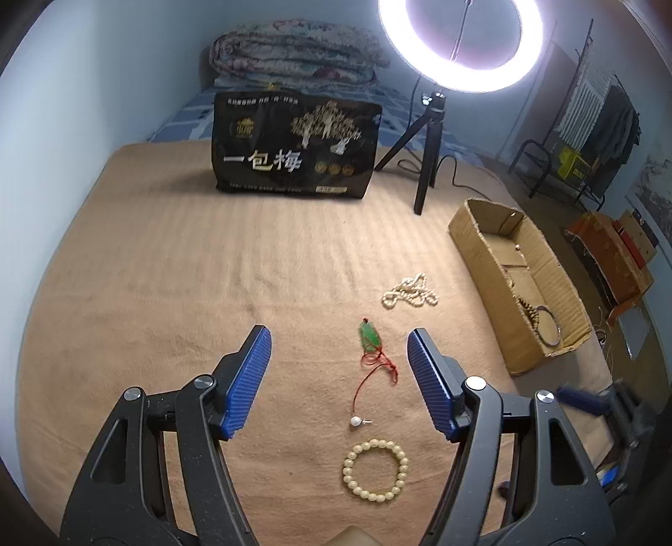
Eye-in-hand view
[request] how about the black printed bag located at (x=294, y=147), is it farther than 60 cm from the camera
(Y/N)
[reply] N
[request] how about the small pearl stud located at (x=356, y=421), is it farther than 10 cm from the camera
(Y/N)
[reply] Y
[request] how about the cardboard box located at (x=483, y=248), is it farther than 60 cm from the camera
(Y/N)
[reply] N
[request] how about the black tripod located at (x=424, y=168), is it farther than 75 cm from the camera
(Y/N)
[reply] N
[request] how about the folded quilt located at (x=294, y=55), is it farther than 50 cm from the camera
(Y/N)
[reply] Y
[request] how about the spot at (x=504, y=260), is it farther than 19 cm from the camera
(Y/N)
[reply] Y
